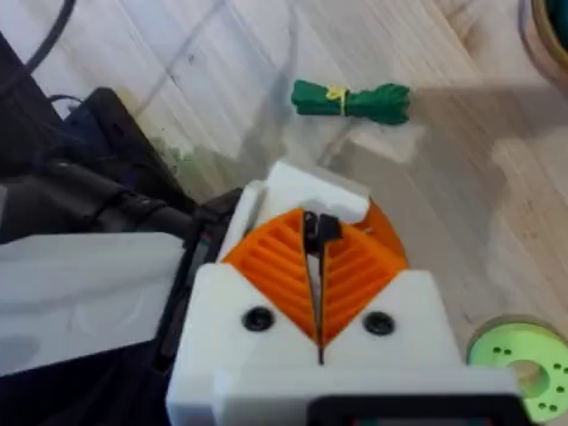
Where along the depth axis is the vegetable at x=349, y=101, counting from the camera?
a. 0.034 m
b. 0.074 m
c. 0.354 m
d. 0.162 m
c. 0.354 m
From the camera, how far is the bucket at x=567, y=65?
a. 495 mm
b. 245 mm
b. 245 mm
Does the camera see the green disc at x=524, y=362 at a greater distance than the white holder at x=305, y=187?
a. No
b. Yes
b. Yes
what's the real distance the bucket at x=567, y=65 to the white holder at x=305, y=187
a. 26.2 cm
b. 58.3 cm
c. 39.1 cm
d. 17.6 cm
d. 17.6 cm
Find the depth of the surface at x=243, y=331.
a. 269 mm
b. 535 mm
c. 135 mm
c. 135 mm
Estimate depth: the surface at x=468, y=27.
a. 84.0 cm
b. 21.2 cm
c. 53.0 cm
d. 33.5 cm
d. 33.5 cm
